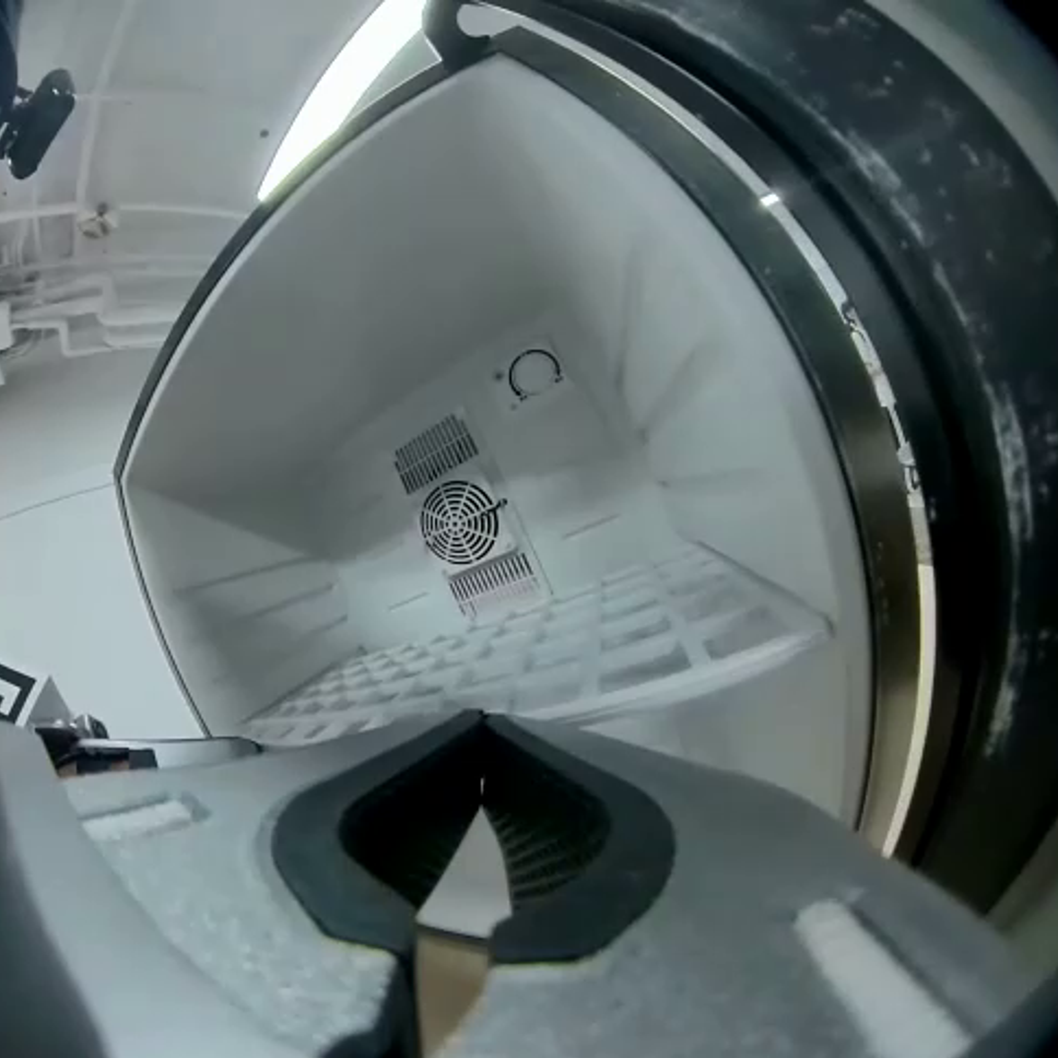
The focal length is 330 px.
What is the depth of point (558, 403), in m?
0.27
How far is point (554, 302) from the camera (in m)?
0.23
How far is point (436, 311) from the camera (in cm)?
21.0
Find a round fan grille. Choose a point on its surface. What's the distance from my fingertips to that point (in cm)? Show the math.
Where the fingertips would meet: pixel (472, 706), depth ≈ 10.7 cm
Round fan grille: pixel (460, 523), depth ≈ 31.4 cm
Forward = object depth − fingertip depth = 31.4 − 10.7 = 20.7 cm
Right of the fingertips ≈ -2.5 cm
Down from the fingertips ≈ -8.1 cm
Total distance = √(forward² + right² + down²) = √(20.7² + (-2.5)² + (-8.1)²) = 22.4 cm
